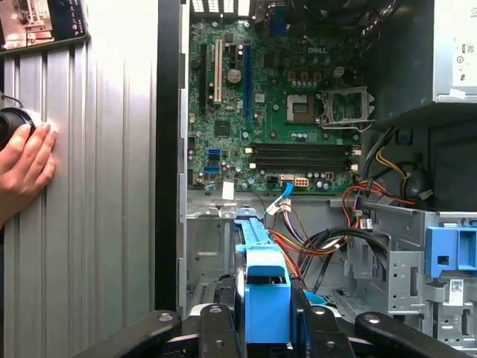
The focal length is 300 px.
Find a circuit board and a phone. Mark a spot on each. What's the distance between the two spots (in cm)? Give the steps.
Circuit board: pixel (258, 85), depth ≈ 41.5 cm
Phone: pixel (37, 25), depth ≈ 41.6 cm
Offset across the image ≈ 32.7 cm
Depth offset = 41.6 - 41.5 = 0.1 cm
Total distance = sqrt(offset across the image^2 + depth offset^2) = sqrt(32.7^2 + 0.1^2) = 32.7 cm
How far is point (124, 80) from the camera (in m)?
0.428
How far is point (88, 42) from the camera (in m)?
0.426
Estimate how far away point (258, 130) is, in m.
0.415
